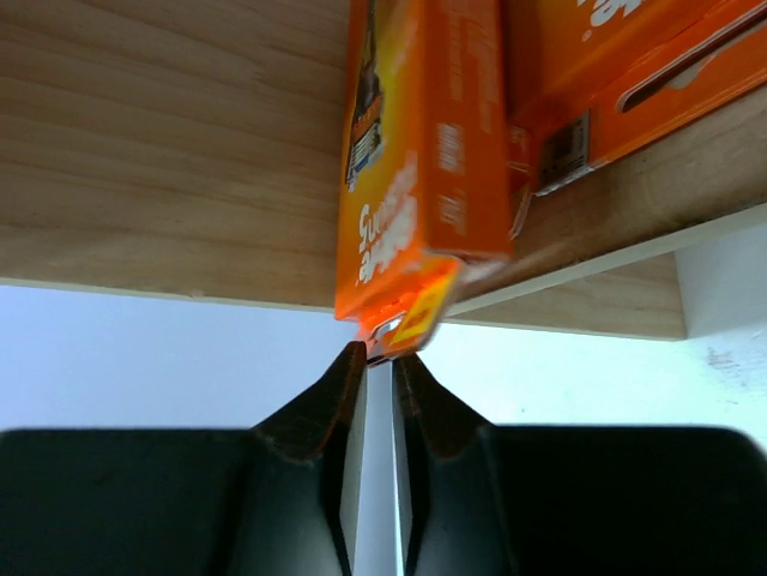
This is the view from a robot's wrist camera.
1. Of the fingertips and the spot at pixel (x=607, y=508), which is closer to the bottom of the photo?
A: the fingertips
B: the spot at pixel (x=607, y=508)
B
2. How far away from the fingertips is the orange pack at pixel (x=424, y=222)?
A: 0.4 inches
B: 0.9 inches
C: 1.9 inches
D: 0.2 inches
C
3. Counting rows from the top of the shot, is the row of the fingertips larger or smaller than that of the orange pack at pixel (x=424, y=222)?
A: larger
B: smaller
A
